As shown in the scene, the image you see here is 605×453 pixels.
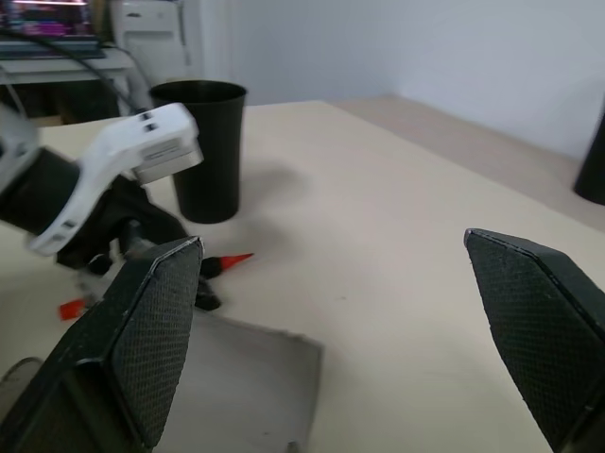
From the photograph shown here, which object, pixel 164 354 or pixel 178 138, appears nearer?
pixel 164 354

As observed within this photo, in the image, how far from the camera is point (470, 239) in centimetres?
9.8

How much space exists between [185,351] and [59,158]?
0.558ft

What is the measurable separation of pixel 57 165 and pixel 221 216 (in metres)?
0.16

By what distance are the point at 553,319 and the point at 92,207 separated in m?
0.21

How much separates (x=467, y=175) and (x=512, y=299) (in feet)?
1.41

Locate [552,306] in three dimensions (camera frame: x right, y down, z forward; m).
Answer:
(0.047, 0.015, 0.067)

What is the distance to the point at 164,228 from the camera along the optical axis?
0.770 ft

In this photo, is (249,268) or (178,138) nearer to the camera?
(178,138)

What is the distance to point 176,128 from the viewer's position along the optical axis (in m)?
0.21

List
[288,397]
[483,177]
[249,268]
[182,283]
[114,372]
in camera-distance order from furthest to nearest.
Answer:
[483,177], [249,268], [288,397], [182,283], [114,372]

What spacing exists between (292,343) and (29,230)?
158 mm

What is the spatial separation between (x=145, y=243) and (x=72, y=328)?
163 millimetres

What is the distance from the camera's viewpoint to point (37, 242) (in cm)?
19.7

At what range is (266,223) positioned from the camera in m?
0.35

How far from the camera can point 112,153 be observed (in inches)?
7.92

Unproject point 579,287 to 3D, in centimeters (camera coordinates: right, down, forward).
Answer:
(5.1, 1.1, 6.6)

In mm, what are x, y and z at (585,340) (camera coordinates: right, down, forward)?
(47, 19, 60)

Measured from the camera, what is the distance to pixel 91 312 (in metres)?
0.06

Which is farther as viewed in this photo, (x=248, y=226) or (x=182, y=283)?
(x=248, y=226)

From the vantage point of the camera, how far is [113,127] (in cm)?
21.8

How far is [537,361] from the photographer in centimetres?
7.2

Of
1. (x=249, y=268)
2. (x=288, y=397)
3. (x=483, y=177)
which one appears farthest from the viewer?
(x=483, y=177)
